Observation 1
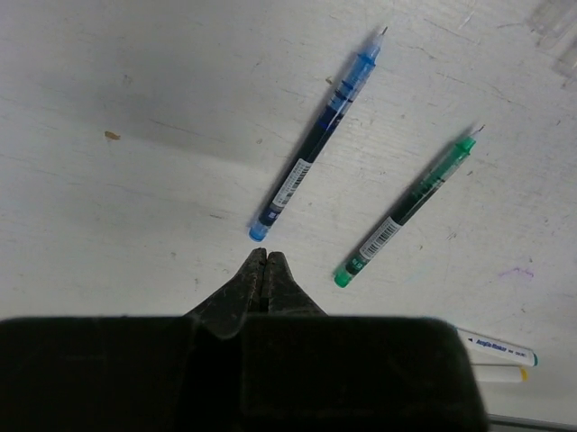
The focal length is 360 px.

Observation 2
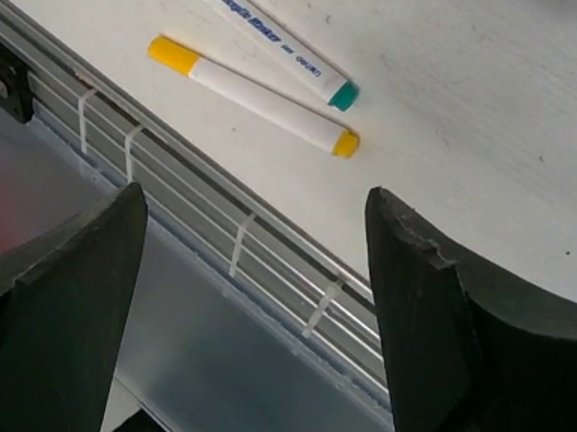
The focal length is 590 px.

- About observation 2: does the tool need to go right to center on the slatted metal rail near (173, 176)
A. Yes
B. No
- B
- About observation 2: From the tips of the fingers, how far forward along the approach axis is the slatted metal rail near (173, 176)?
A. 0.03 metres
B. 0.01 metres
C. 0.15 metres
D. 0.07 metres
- C
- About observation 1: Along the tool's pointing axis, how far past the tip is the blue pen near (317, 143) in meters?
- 0.05 metres
